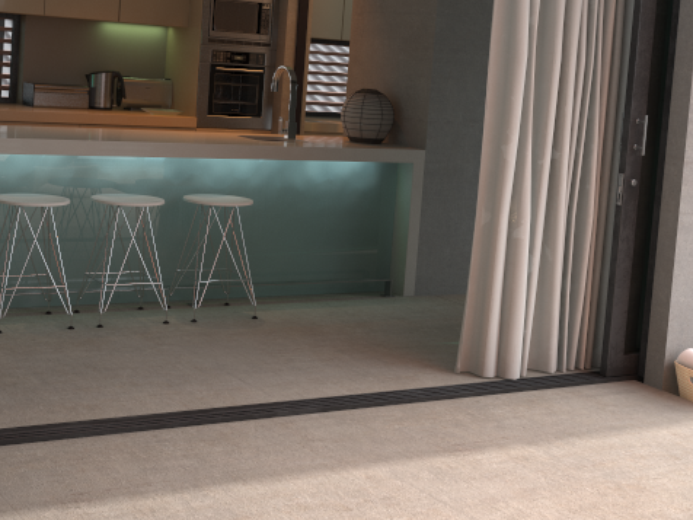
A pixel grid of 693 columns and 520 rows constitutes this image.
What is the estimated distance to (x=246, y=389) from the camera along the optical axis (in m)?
5.57

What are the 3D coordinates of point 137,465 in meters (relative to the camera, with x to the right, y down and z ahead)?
(-0.72, 0.71, 4.59)

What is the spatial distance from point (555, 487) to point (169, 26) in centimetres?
594

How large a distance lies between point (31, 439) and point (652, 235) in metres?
3.04

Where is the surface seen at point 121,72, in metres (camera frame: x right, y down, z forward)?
(-1.65, -1.38, 9.50)

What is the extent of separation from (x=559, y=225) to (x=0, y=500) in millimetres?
2937

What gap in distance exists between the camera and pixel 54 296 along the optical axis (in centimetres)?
694

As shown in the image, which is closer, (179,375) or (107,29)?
(179,375)

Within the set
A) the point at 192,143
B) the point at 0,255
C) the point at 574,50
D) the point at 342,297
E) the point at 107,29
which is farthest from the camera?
the point at 107,29

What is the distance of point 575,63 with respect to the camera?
5916 millimetres

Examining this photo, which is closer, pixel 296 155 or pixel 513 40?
pixel 513 40

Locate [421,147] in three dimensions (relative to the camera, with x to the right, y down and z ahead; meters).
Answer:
(0.46, -0.68, 7.80)

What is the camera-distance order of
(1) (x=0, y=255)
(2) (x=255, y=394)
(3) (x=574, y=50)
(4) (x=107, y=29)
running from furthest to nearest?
(4) (x=107, y=29) > (1) (x=0, y=255) > (3) (x=574, y=50) > (2) (x=255, y=394)

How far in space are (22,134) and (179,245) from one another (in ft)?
3.49

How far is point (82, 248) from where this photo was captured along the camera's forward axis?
697 cm

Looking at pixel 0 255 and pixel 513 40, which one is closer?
pixel 513 40

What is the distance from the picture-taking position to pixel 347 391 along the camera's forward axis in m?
5.65

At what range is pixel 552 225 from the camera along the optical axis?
6.06 meters

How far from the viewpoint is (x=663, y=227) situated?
6.05 m

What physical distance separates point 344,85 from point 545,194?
487 centimetres

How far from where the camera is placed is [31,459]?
15.1ft

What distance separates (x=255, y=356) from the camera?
6.16 meters

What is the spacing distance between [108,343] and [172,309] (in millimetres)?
869
